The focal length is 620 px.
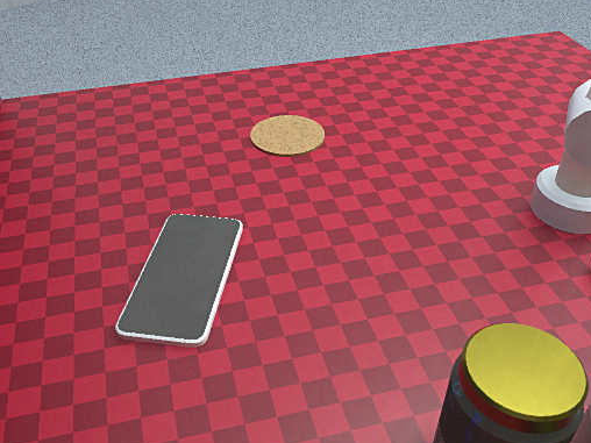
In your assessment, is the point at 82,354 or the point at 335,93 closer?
the point at 82,354

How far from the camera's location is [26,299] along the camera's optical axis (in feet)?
1.743

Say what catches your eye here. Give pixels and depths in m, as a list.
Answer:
- phone [182, 281]: 0.537 m
- jar [507, 416]: 0.324 m
- coaster [287, 136]: 0.731 m

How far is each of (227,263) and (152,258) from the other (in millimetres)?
69

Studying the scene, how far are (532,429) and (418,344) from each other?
0.173 m

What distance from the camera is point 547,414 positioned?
320 mm

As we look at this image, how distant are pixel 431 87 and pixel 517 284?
0.371 meters

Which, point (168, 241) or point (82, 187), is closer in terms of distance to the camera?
point (168, 241)

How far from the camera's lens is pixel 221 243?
576 millimetres

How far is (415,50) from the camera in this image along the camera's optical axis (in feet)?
3.042

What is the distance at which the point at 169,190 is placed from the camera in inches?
25.81

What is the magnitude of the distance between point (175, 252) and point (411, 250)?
0.719 ft

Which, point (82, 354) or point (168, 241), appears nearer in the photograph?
point (82, 354)

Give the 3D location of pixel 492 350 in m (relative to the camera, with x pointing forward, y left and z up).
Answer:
(0.352, -0.111, -0.073)

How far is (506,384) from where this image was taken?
0.335 metres

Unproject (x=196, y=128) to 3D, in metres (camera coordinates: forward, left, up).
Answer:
(0.754, 0.121, 0.114)

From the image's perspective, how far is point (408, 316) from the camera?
51.7 cm

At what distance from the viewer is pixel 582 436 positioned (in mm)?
409
